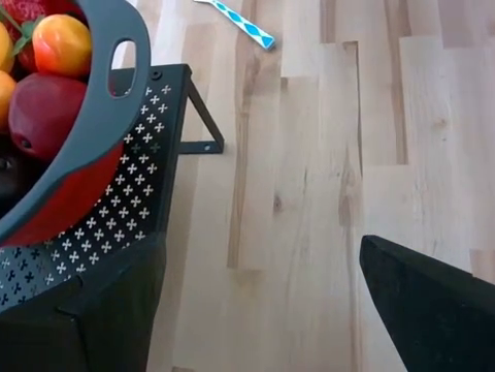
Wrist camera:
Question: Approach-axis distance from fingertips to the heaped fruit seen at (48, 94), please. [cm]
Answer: 7.0 cm

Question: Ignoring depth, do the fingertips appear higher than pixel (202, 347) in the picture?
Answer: yes

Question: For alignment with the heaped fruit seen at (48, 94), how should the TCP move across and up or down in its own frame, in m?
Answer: 0.100 m to the left and 0.043 m up

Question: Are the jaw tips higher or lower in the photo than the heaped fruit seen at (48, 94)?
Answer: lower

